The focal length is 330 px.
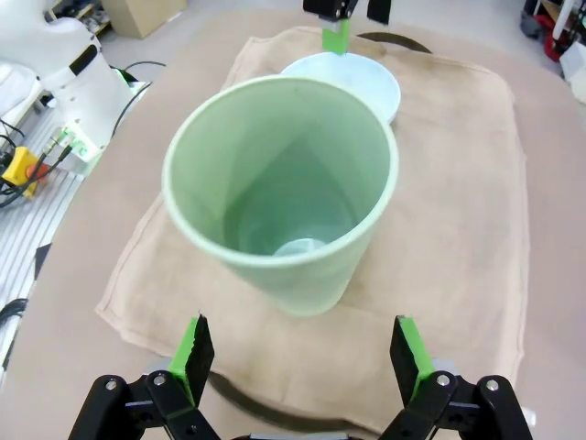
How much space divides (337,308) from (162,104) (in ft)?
1.06

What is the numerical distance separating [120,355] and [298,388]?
0.16 m

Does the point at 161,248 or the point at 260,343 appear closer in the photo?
the point at 260,343

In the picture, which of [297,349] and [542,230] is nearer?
[297,349]

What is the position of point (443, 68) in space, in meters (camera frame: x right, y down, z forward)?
(0.179, -0.194, 0.340)

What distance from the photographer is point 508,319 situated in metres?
0.23

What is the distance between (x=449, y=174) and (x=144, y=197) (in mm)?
305

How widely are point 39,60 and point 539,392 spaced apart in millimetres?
715

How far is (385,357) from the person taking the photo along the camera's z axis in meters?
0.23

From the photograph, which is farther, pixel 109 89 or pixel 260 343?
pixel 109 89

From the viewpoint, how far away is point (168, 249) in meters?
0.28

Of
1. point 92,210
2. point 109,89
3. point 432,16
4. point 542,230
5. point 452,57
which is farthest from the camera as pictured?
point 432,16

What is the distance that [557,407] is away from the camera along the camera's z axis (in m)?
0.19

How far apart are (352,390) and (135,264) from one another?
22.1cm

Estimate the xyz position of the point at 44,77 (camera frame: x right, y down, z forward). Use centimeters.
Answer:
(-38.8, -23.7, 37.2)

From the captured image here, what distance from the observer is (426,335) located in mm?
235

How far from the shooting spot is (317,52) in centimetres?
37.5

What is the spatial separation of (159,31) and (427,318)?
8.465 ft

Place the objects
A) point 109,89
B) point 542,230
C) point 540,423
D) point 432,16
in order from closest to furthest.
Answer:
point 540,423
point 542,230
point 109,89
point 432,16

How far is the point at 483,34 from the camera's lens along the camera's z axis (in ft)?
5.64

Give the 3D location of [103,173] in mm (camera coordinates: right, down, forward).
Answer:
(-222, -66, 341)

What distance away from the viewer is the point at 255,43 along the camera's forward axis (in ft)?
1.36

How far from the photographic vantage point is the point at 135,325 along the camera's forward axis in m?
0.26
